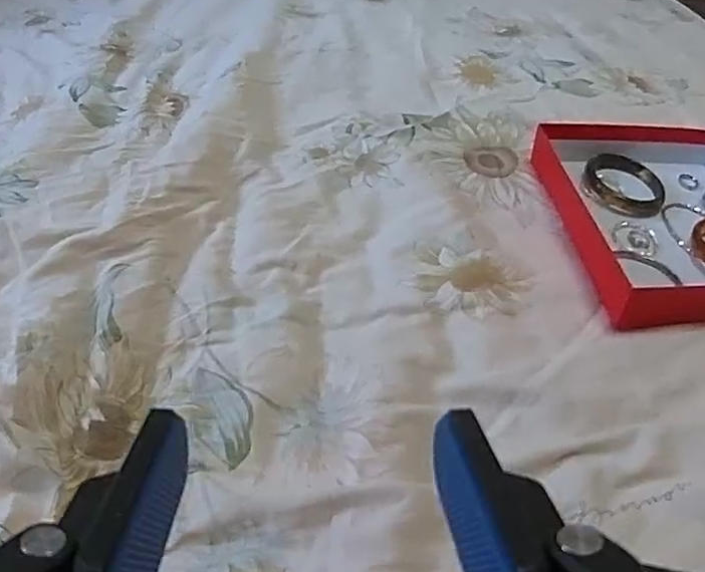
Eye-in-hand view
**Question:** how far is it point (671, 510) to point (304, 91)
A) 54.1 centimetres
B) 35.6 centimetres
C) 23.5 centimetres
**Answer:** A

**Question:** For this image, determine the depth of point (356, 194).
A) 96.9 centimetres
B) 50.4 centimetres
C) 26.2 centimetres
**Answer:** B

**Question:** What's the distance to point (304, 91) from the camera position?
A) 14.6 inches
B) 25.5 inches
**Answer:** B

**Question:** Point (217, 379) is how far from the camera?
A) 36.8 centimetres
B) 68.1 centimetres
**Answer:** A

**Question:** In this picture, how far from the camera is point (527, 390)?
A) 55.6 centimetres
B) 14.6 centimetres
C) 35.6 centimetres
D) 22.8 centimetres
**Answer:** C

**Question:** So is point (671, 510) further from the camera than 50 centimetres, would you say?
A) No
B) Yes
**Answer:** A

